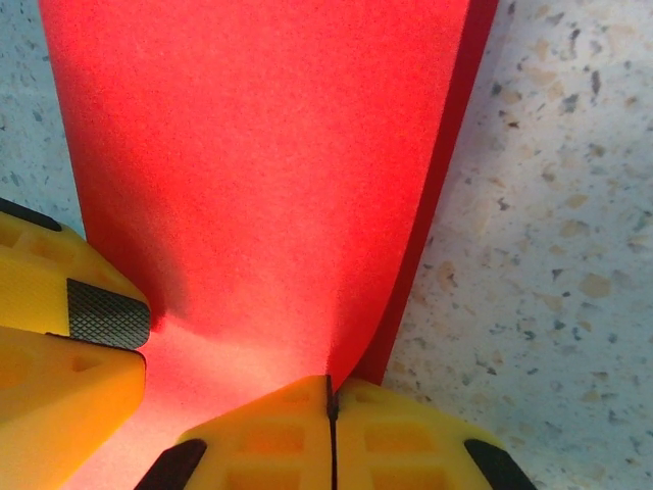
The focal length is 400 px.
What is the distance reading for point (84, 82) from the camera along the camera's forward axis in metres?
0.103

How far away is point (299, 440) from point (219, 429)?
13 mm

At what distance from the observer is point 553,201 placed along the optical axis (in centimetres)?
6.5

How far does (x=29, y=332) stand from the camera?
0.080m

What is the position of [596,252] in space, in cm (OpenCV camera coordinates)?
(4.4, 0.1, 6.5)

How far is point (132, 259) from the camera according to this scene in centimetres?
11.3

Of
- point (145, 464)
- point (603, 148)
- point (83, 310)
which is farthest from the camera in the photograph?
point (145, 464)

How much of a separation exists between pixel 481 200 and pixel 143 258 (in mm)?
89

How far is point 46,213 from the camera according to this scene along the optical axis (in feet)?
0.419

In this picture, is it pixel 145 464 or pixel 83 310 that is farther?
pixel 145 464

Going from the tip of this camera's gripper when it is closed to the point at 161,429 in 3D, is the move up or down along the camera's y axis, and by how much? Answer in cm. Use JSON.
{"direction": "down", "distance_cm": 2.5}

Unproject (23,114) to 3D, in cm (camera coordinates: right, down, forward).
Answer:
(-9.3, -4.1, 12.0)

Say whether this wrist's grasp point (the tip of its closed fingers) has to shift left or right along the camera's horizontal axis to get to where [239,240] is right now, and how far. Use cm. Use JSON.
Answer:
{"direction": "left", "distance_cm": 2.2}

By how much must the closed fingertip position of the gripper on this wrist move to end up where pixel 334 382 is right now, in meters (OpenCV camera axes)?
(0.000, -0.003, 0.000)

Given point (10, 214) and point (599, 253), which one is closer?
point (599, 253)

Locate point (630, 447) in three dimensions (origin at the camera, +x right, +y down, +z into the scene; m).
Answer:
(0.053, 0.035, 0.069)

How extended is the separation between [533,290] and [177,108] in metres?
0.085

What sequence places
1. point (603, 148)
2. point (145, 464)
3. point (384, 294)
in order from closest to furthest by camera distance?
point (603, 148) → point (384, 294) → point (145, 464)

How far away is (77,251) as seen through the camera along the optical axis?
0.110m

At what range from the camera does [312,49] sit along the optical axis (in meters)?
0.074

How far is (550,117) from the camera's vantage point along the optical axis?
0.063m

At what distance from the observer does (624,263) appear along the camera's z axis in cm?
6.3

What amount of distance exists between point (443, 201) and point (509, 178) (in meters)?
0.012

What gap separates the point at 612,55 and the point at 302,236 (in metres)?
0.061

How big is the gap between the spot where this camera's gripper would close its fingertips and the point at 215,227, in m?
0.049

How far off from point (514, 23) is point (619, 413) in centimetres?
6.8

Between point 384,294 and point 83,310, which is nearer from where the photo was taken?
point 384,294
